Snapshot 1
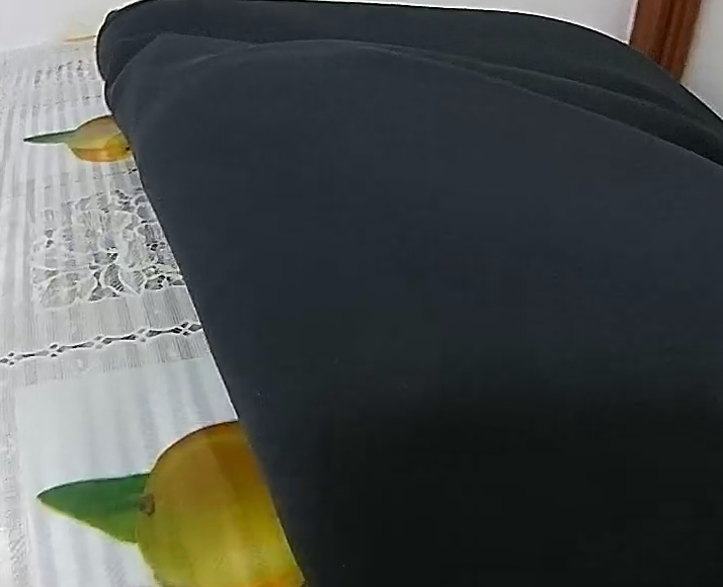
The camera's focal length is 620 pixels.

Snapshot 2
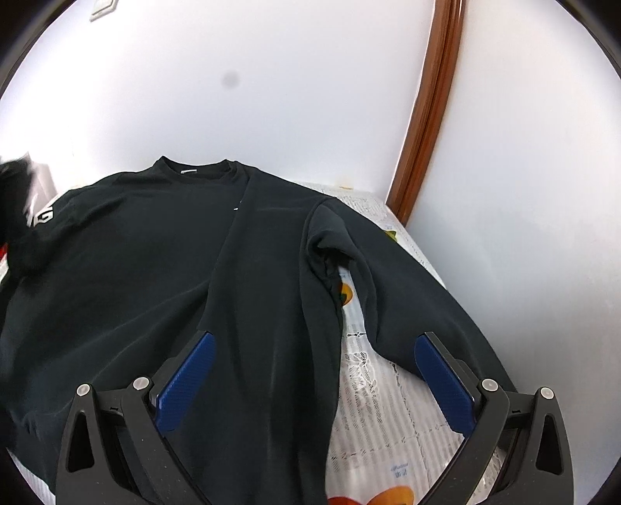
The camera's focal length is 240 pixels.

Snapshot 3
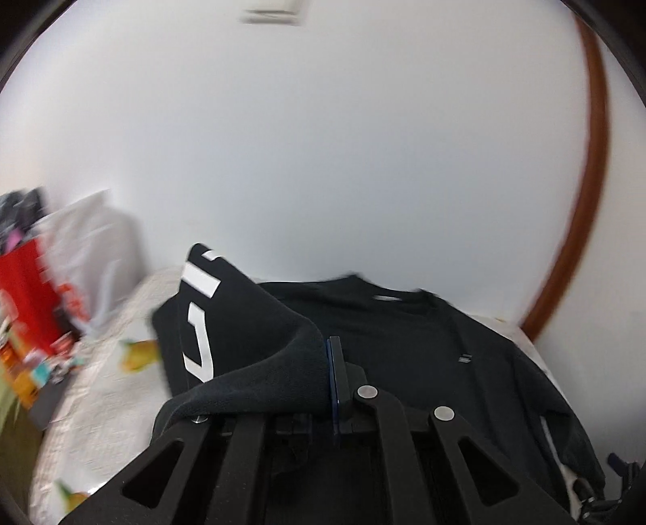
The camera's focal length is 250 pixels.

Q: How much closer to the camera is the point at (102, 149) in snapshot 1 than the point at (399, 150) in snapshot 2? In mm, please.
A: 223 millimeters
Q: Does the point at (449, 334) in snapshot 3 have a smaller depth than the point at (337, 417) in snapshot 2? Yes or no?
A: no
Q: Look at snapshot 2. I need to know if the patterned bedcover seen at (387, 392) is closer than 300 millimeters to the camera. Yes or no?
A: yes
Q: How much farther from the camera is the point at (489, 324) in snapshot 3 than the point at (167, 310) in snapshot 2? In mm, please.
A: 261 millimeters
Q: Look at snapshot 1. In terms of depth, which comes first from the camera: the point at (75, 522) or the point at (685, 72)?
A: the point at (75, 522)
